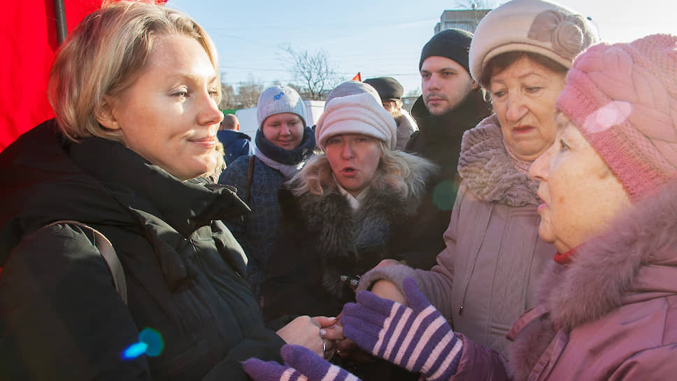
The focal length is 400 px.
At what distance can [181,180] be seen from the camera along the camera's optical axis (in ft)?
4.83

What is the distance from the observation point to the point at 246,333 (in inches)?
52.8

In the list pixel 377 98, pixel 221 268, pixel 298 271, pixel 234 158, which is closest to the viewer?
pixel 221 268

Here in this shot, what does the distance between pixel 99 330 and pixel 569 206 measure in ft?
3.86

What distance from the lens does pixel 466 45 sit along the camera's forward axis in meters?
3.25

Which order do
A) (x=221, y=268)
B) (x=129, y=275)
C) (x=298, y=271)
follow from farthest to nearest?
(x=298, y=271), (x=221, y=268), (x=129, y=275)

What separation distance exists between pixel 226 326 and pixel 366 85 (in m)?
2.17

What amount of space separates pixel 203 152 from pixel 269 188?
1790 millimetres

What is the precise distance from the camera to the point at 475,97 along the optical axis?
3145 mm

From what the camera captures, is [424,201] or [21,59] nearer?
[21,59]

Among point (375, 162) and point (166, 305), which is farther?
point (375, 162)

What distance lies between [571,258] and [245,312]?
1.01m

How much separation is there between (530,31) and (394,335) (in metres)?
1.27

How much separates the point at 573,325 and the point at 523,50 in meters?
1.12

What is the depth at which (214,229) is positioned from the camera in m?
1.69

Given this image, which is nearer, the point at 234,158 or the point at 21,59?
the point at 21,59

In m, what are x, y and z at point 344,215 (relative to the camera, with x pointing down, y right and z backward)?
(0.15, 0.04, -2.46)

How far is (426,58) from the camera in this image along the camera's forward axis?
3.38 metres

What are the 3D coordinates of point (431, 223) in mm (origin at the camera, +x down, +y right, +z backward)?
(195, 545, -2375)

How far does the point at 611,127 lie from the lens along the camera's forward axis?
910 millimetres

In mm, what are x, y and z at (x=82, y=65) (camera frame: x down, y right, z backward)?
(-398, -816, -1287)

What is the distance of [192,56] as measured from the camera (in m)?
1.45

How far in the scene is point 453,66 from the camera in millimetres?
3207
